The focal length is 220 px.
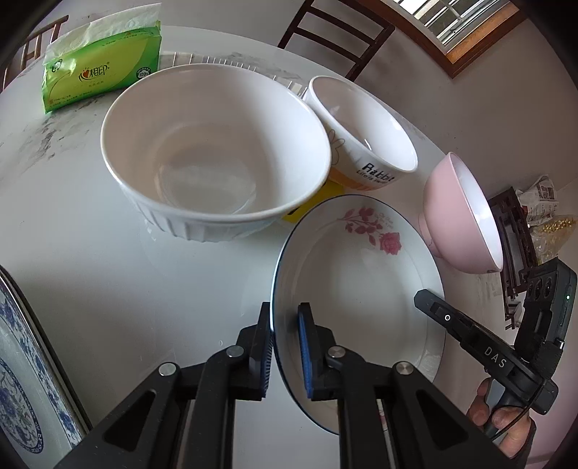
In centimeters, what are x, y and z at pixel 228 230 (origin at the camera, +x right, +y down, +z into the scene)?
(-2.2, -0.7, 8.4)

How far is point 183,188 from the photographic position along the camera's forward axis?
128 mm

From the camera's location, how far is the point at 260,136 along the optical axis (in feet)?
0.454

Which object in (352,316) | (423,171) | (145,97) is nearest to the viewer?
(145,97)

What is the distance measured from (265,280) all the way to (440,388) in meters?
0.246

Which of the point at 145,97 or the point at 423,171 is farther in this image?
the point at 423,171

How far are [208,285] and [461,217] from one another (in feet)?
0.705

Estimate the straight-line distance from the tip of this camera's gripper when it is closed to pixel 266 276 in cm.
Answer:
2.2

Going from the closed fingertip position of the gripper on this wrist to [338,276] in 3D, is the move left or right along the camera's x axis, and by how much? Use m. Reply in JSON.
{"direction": "right", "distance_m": 0.038}

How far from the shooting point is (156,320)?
10.2 cm

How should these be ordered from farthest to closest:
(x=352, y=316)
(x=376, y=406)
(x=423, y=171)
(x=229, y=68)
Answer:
1. (x=423, y=171)
2. (x=352, y=316)
3. (x=229, y=68)
4. (x=376, y=406)

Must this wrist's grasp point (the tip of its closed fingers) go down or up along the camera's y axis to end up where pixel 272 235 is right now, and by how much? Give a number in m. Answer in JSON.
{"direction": "up", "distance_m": 0.044}

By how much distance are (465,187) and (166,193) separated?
343mm

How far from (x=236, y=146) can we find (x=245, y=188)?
32 mm

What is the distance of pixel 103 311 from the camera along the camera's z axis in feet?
0.291

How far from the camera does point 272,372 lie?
0.389 feet

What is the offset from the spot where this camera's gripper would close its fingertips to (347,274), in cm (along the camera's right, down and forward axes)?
(4.6, -1.7, 2.5)

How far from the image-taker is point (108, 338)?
8.5 centimetres

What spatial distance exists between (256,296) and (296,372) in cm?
5.2

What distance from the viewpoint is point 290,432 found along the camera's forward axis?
0.350 feet

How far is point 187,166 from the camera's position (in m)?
0.130

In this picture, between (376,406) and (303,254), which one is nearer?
(376,406)

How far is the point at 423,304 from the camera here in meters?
0.163

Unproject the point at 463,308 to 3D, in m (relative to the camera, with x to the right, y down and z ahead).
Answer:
(0.267, 0.089, 0.242)

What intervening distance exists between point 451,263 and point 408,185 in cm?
12.3

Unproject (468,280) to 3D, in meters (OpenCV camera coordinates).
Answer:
(0.309, 0.052, 0.275)
